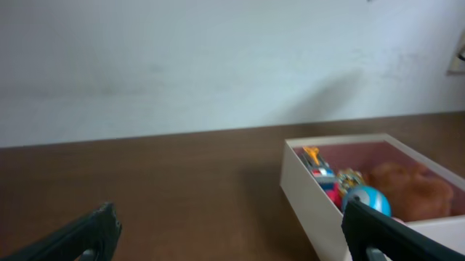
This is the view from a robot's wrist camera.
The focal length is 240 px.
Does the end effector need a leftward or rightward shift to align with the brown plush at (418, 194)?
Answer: Right
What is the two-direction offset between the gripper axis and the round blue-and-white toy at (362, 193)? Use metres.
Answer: 0.169 m right and 0.137 m down
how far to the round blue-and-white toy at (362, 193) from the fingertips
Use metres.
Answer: 0.276 m
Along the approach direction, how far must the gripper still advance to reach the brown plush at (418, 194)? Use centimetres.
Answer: 16.2 cm
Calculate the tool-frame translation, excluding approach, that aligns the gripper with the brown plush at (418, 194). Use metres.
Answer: 0.237 m right and 0.132 m down
